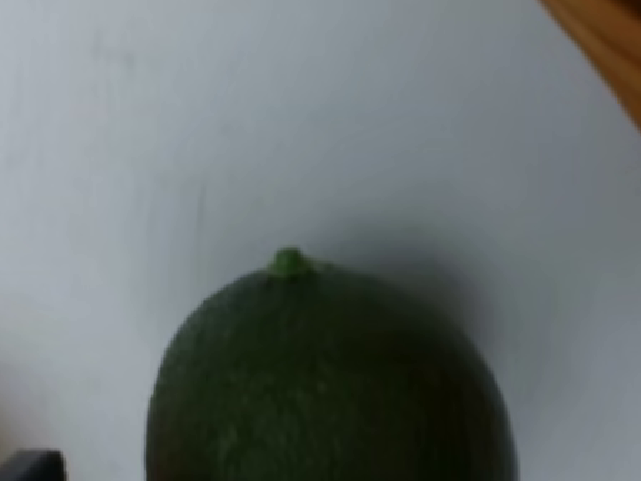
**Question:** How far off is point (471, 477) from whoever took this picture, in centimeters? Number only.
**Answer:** 11.5

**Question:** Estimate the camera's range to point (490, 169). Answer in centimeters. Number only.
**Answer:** 15.3

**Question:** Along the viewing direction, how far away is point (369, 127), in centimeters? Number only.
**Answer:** 15.1

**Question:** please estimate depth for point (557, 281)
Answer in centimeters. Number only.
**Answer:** 16.0

